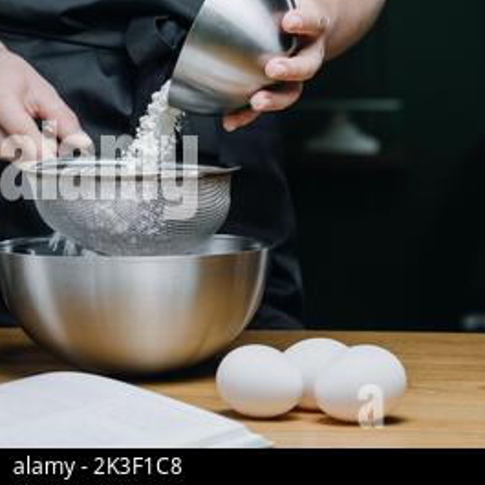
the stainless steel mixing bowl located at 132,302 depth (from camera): 1.52 m.
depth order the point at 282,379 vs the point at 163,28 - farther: The point at 163,28.
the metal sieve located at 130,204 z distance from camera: 1.56 m.
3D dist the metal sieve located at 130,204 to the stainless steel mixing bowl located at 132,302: 0.08 m.
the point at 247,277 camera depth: 1.58 m.
